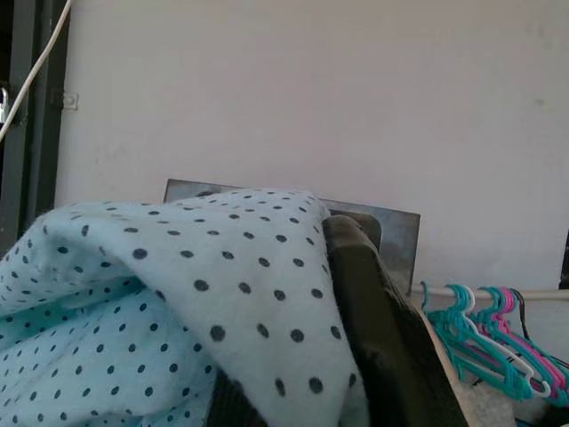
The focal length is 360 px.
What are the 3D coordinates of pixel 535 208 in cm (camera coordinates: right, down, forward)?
(56.4, -0.2, 81.3)

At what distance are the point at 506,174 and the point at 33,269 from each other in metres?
0.921

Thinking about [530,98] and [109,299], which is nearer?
[109,299]

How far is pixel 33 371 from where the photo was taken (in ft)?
0.290

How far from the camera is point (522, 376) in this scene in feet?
1.602

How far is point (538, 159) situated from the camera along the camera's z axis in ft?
2.659

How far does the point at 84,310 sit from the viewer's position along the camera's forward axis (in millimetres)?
89

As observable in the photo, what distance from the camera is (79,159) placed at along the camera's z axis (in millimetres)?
790

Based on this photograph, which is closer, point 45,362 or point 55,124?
point 45,362

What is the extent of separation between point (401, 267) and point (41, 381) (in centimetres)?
56.9

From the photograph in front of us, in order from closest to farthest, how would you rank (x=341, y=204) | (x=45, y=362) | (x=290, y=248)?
(x=290, y=248) → (x=45, y=362) → (x=341, y=204)

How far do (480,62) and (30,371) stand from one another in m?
0.939

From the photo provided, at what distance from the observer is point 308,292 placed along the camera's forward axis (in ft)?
0.209

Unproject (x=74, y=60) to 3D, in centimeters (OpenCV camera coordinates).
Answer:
(-45.1, -31.6, 76.5)

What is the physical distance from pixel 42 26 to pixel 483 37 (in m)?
0.924

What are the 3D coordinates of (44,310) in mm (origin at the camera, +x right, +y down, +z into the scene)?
(-62, 26, 92)

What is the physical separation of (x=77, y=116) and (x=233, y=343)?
0.874 meters

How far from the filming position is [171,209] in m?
0.069

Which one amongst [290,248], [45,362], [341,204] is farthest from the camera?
[341,204]

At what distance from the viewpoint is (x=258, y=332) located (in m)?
0.062

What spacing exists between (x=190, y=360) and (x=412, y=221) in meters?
0.582

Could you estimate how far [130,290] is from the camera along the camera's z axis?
0.080 m

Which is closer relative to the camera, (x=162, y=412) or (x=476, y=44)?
(x=162, y=412)
